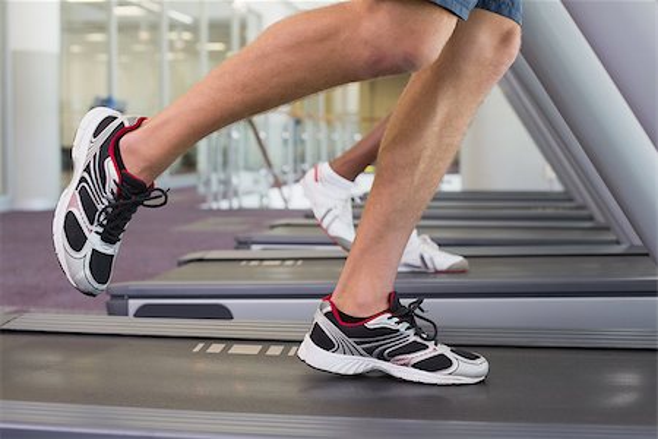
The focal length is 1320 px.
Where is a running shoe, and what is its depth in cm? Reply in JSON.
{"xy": [98, 201], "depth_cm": 205.7}
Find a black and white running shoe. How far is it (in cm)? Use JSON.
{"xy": [386, 347], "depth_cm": 201.6}
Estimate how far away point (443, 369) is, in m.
2.003
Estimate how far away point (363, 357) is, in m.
2.028
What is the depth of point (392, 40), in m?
1.759
